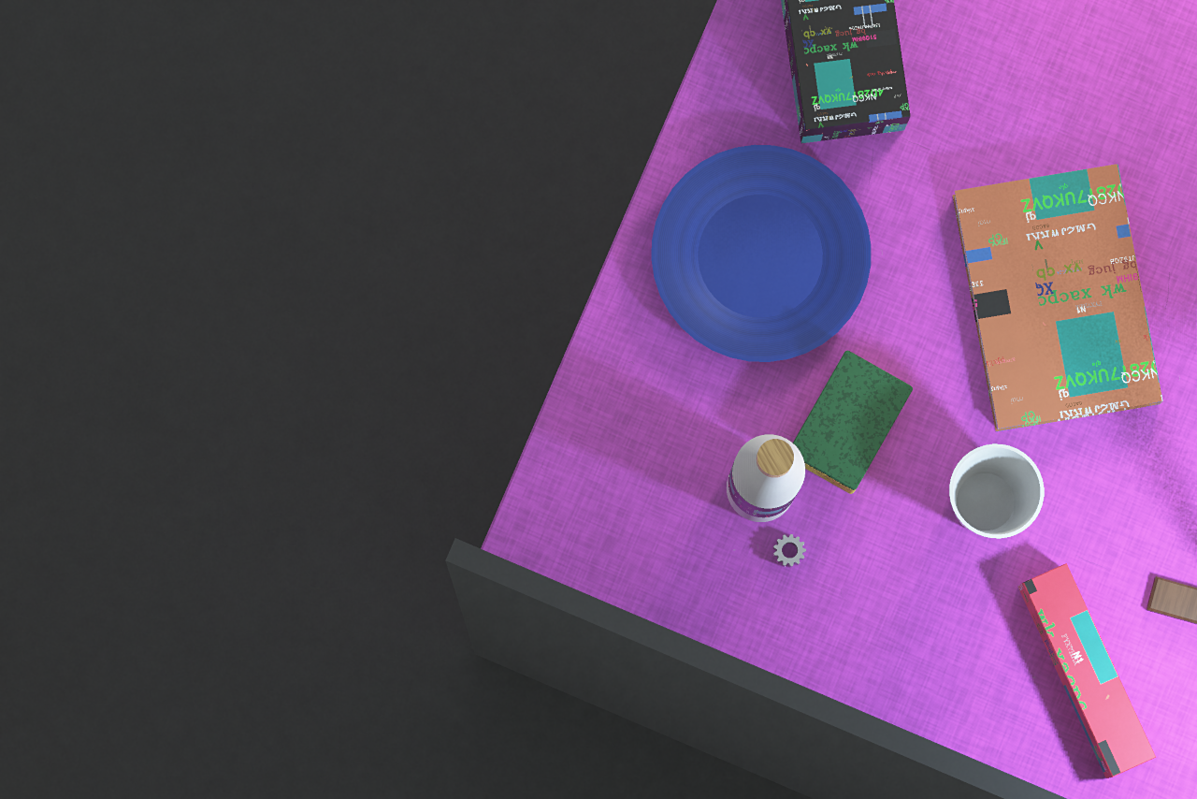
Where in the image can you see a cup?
(996, 491)

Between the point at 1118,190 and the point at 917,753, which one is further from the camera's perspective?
the point at 1118,190

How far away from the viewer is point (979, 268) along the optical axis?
337.4 centimetres

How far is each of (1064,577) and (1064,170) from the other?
36.5 centimetres

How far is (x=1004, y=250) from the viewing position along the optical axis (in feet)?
11.076

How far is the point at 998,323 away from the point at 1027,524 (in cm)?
19.7

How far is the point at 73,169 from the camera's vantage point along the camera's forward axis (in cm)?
433.6

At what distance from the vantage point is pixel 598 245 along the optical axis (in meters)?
4.331

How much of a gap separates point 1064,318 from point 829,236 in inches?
8.54

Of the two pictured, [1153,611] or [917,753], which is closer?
[917,753]

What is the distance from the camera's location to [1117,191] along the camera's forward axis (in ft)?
11.103

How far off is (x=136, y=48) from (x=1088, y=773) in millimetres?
1563

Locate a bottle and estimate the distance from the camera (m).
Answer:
(765, 478), 3.172 m

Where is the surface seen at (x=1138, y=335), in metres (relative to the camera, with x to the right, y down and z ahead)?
(0.471, -0.056, 3.368)

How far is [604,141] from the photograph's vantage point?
434.7 centimetres

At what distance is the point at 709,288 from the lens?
3.386 m

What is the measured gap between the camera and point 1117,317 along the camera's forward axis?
336.9cm

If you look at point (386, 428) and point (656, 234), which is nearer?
point (656, 234)

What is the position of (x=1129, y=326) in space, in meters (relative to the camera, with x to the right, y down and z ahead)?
(0.463, -0.064, 3.369)
